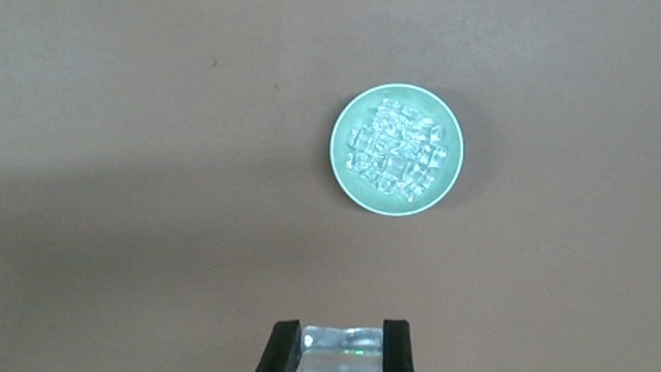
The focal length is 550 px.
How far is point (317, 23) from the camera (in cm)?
58.5
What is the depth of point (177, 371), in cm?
63.1
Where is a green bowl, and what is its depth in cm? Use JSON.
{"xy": [359, 188], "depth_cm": 57.5}
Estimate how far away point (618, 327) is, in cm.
62.8
